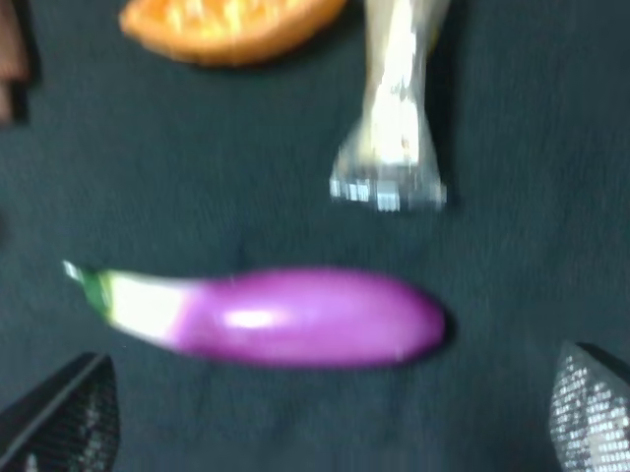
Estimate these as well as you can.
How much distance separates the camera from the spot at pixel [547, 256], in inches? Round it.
about 12 in

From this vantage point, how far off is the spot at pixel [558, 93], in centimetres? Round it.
about 31 cm

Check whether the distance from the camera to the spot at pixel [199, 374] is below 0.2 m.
no

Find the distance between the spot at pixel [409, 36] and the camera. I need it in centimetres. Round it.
about 28 cm

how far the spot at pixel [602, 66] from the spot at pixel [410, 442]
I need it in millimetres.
about 219 mm

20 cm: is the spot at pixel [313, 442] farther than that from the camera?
yes

